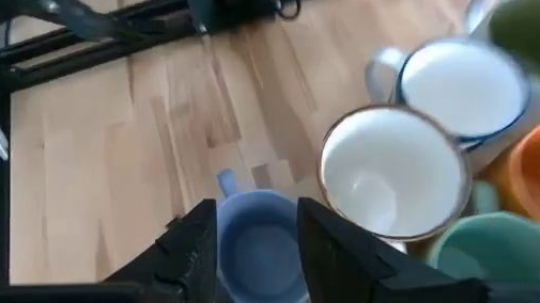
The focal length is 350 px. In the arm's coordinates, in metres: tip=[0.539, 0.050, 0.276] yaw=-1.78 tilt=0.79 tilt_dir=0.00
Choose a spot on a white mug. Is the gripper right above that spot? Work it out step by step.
White mug: at (461, 80)
Going straight down, the gripper lands at: (291, 276)
Gap right in the picture ≈ 0.136 m
Gap up in the picture ≈ 0.122 m
Picture right, in the arm's axes = (cos(yaw), sin(yaw)) = (cos(-1.78), sin(-1.78)) = (-0.208, -0.978)
Picture up, in the arm's axes = (-sin(yaw), cos(yaw)) = (0.978, -0.208)
Move = gap right * picture right + gap up * picture up = 0.136 * (-0.208, -0.978) + 0.122 * (0.978, -0.208) = (0.091, -0.158) m
Target = tip + move = (0.539, 0.050) + (0.091, -0.158) = (0.630, -0.108) m
Distance to move = sqrt(0.091^2 + (-0.158)^2) = 0.182 m
Lined up (within 0.02 m)? 0.182 >= 0.02, so no
